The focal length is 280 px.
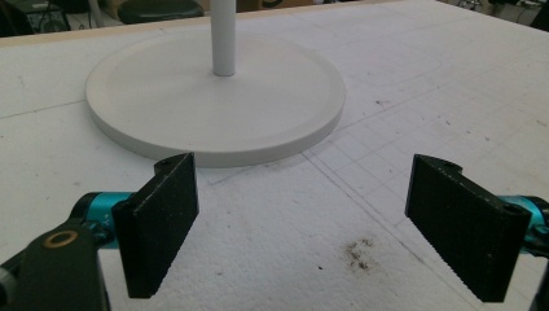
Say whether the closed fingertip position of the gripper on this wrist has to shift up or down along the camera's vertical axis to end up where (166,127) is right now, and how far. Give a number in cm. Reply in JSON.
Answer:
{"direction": "up", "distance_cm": 2.5}

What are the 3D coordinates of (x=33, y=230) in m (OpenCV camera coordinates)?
(-0.110, 0.034, 0.127)

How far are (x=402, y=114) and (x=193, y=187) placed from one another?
200 millimetres

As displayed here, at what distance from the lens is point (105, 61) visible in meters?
0.235

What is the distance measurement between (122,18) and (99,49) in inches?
35.21

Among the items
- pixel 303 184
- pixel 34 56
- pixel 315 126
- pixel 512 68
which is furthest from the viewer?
pixel 512 68

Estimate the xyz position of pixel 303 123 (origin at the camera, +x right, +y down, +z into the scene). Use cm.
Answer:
(2.0, -2.2, 19.5)

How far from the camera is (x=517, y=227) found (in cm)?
6.2

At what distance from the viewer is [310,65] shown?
266 mm

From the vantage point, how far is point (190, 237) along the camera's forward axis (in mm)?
132

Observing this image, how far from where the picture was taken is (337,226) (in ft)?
0.480

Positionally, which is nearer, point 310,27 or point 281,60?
point 281,60

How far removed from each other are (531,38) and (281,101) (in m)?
0.505

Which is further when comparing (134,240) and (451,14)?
(451,14)

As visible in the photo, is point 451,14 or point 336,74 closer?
point 336,74

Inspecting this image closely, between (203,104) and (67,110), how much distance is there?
3.78 inches

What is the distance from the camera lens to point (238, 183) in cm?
16.2

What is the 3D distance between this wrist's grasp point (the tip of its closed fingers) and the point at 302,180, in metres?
0.056

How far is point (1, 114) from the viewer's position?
0.614 ft

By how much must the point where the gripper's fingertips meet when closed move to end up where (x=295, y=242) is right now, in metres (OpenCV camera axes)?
(0.001, 0.035, 0.023)

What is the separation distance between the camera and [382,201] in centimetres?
16.2

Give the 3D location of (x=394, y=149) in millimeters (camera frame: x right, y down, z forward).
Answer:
(85, -4, 200)

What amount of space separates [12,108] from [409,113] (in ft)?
0.992

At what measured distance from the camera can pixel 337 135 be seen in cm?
20.6

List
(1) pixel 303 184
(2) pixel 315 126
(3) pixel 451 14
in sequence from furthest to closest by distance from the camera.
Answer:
(3) pixel 451 14, (2) pixel 315 126, (1) pixel 303 184

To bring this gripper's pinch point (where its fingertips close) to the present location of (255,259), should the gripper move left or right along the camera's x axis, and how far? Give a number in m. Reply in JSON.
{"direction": "left", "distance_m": 0.018}

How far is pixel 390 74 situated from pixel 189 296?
11.05 inches
